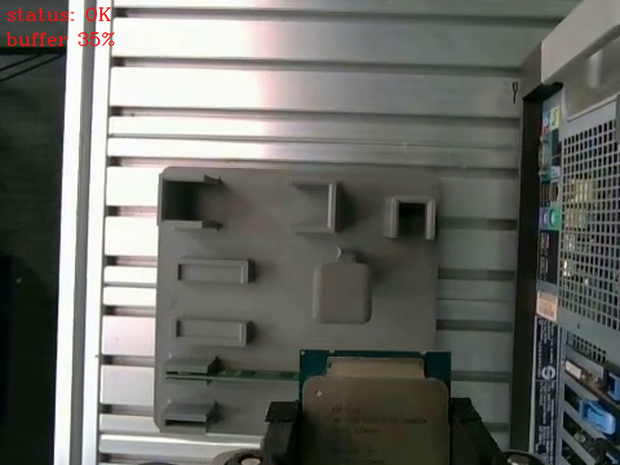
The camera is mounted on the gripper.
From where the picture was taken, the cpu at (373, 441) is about 5.8 inches away.
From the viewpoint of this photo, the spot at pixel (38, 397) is 52.1 inches away.
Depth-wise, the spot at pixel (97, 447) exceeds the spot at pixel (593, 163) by 5.6 inches.
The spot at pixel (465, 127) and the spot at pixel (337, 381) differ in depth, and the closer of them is the spot at pixel (337, 381).
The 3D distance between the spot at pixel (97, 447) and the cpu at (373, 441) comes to 14.0 inches.
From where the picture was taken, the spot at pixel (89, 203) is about 16.8 inches away.
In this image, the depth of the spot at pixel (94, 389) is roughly 16.7 inches.
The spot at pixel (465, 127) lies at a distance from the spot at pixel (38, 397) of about 52.0 inches.
